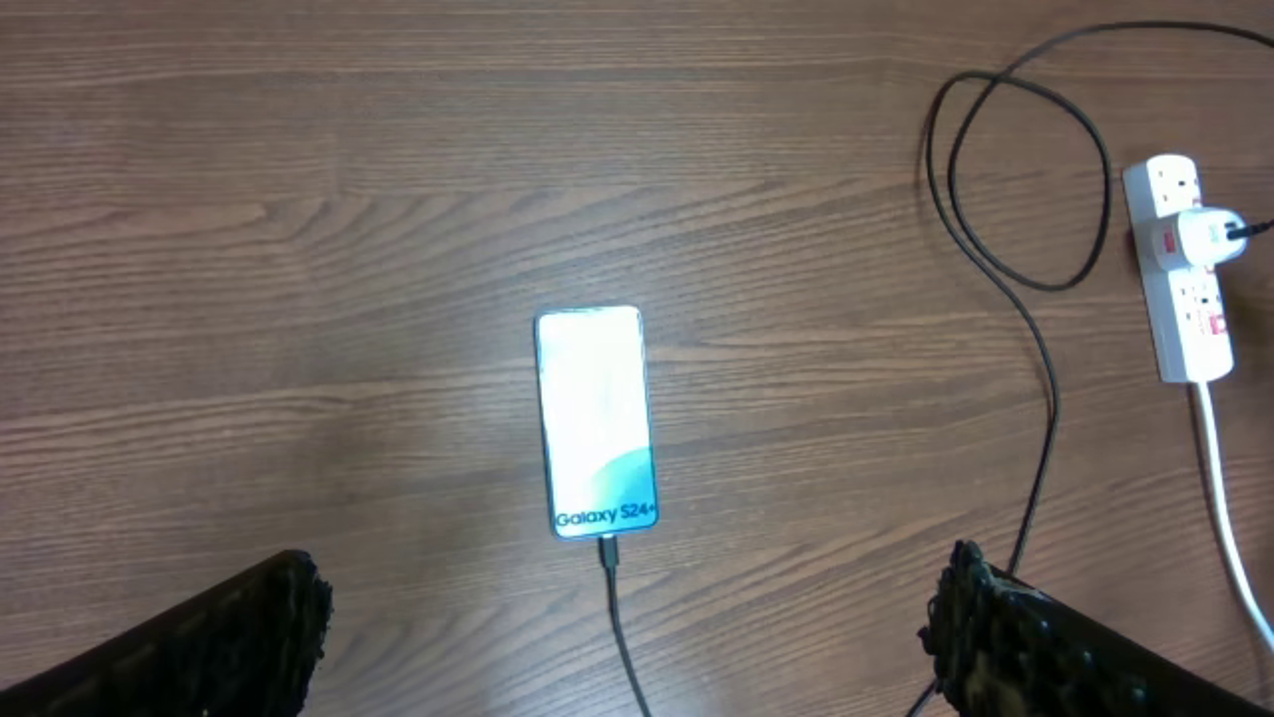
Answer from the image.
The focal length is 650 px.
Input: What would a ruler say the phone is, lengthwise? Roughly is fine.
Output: My estimate is 155 mm.
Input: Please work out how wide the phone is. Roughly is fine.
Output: Best guess: 73 mm.
